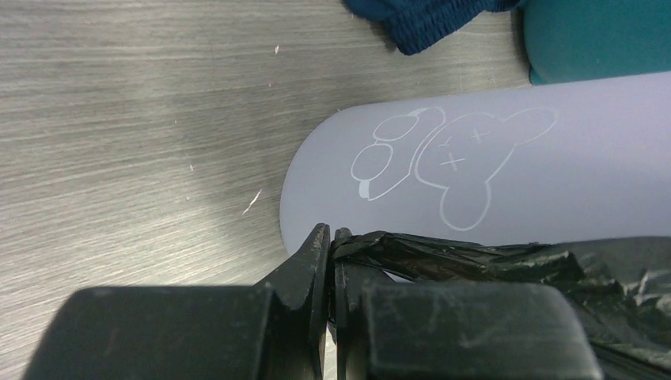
Tell me the distance from the viewpoint to the spot at [541, 125].

16.1 centimeters

Tell me the distance from the viewpoint to the spot at [293, 66].

27.8 centimeters

Tell me the distance from the viewpoint to the spot at [441, 173].

17.8 centimeters

Tell me the distance from the viewpoint to the spot at [160, 193].

24.3 centimeters

Tell me the distance from the viewpoint to the spot at [619, 229].

12.5 centimeters

Tell me the distance from the viewpoint to the spot at [214, 290].

3.4 centimeters

Taking depth into account, what's the distance between the spot at [160, 193] and the spot at [293, 66]?

14.2 centimeters

Camera distance of the spot at [85, 32]?

20.0 centimeters

